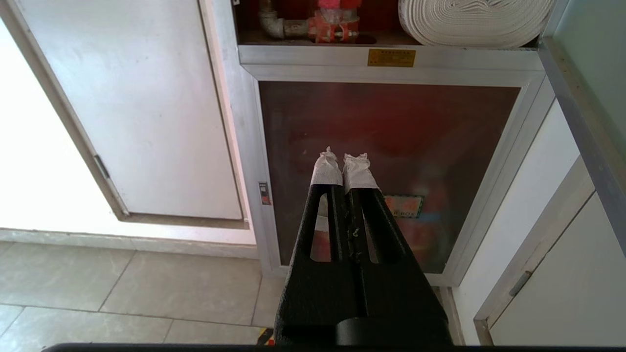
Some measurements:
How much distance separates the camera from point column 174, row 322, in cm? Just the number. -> 120
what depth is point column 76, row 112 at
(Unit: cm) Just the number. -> 105
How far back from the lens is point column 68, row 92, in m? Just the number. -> 1.01
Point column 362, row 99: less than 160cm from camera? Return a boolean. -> true
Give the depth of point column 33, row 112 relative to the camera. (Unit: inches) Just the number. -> 41
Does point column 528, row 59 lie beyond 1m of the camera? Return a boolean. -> false
